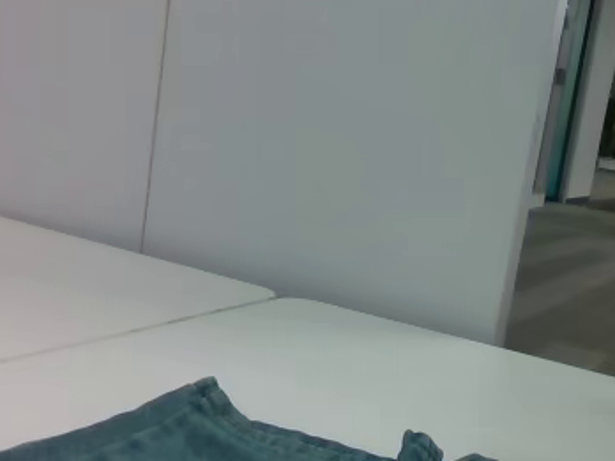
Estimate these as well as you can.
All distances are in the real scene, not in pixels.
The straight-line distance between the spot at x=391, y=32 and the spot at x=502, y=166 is 16.2 centimeters.
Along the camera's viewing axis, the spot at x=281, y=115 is 105.1 centimeters out.
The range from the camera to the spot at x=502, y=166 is 94.6 centimeters.
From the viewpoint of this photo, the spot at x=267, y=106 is 105.8 centimeters away.
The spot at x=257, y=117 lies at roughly 106.5 centimeters from the camera.
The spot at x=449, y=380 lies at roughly 80.5 centimeters from the camera.
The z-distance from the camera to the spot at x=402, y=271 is 100.3 centimeters.
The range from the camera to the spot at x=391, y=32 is 98.7 centimeters.
